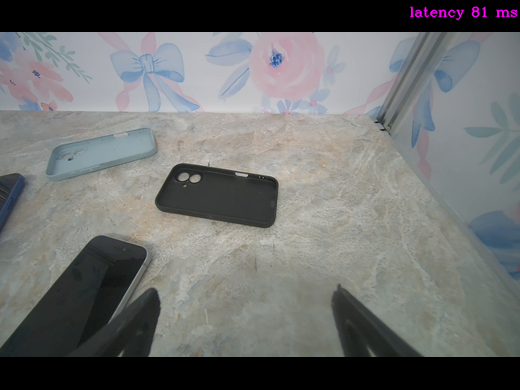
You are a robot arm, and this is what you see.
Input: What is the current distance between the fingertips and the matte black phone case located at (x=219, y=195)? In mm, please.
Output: 156 mm
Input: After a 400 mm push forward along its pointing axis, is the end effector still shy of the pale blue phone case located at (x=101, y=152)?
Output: no
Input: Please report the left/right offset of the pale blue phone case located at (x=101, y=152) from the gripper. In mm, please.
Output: 234 mm left
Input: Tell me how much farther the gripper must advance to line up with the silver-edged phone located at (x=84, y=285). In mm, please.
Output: 53 mm
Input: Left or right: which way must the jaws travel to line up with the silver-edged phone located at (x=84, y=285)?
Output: left
